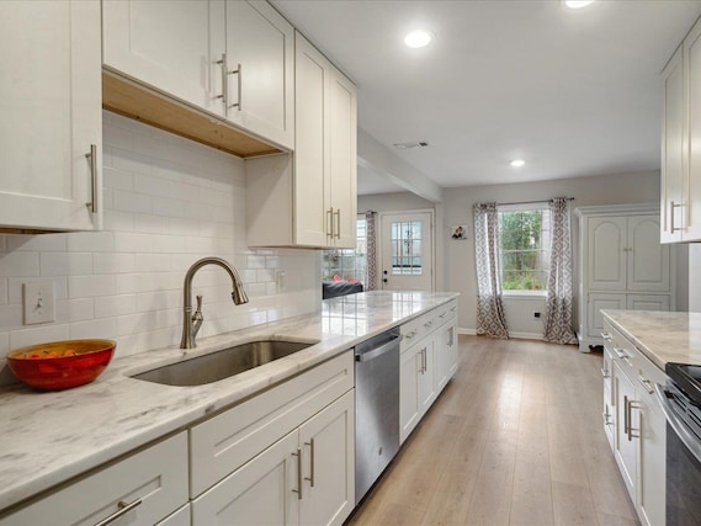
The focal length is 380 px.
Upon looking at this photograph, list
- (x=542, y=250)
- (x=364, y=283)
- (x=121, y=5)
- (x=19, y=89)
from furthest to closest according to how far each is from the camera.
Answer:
1. (x=364, y=283)
2. (x=542, y=250)
3. (x=121, y=5)
4. (x=19, y=89)

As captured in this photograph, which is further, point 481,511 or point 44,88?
point 481,511

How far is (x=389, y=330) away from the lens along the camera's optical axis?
83.1 inches

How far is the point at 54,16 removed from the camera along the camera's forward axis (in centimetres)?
98

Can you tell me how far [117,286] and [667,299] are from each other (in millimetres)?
5562

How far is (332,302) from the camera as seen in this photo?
318 centimetres

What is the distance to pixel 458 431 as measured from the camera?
2697mm

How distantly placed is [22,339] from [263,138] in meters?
1.13

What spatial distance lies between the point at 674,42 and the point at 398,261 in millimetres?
4809

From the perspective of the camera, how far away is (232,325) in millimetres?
1917

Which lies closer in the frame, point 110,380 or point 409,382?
point 110,380

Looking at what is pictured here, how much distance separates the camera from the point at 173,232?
1.66 metres

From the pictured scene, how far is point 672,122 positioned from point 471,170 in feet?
9.69

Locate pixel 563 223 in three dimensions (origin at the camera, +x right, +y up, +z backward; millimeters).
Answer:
(3079, 568, -5338)

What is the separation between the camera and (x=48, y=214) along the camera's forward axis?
3.15ft

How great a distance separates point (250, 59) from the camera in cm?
165

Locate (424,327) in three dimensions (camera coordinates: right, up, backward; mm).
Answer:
(541, -465, -2734)

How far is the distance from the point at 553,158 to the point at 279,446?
14.5 feet

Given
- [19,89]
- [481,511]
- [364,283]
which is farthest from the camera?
[364,283]

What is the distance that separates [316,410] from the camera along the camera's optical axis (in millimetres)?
1427

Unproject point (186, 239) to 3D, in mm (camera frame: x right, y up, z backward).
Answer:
(-723, 104, -1719)

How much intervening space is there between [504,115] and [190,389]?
304 centimetres

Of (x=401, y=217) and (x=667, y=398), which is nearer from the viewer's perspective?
(x=667, y=398)
